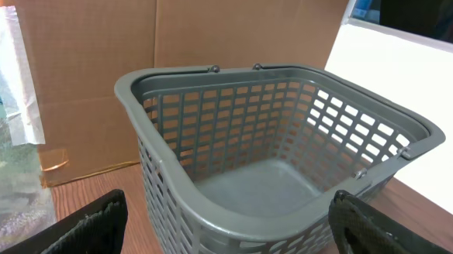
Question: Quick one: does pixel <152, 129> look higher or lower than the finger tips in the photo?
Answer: higher

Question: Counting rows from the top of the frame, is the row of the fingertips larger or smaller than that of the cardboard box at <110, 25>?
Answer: larger

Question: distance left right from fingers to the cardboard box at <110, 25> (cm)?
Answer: left 19.1 cm

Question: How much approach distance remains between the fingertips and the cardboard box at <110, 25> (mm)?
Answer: ~361 mm

